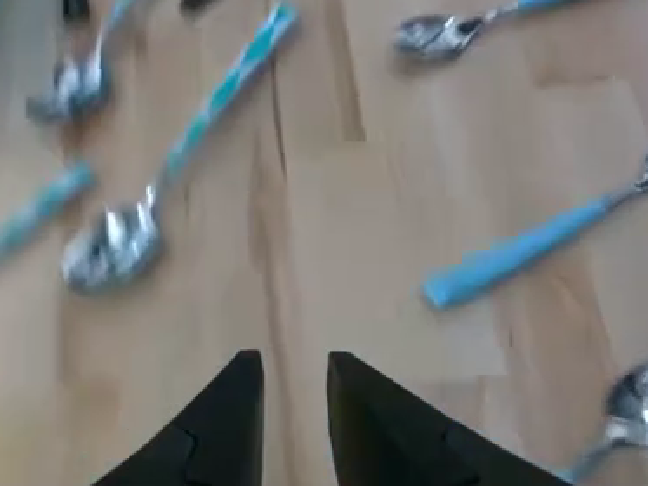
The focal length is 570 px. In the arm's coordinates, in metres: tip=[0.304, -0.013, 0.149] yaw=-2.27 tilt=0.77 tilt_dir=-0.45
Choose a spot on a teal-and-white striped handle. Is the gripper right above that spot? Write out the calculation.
Teal-and-white striped handle: at (280, 21)
Where the gripper would land: (352, 448)
Error right in the picture ≈ -0.022 m
Error up in the picture ≈ 0.233 m
Picture right, in the arm's axes = (cos(yaw), sin(yaw)) = (cos(-2.27), sin(-2.27)) = (-0.644, -0.765)
Picture up, in the arm's axes = (-sin(yaw), cos(yaw)) = (0.765, -0.644)
Move = error right × picture right + error up × picture up = -0.022 × (-0.644, -0.765) + 0.233 × (0.765, -0.644) = (0.192, -0.133) m
Target = tip + move = (0.304, -0.013) + (0.192, -0.133) = (0.496, -0.146) m
Length of the move = √(0.192² + (-0.133)²) = 0.234 m
Lined up (within 0.02 m)? 0.234 ≥ 0.02, so no
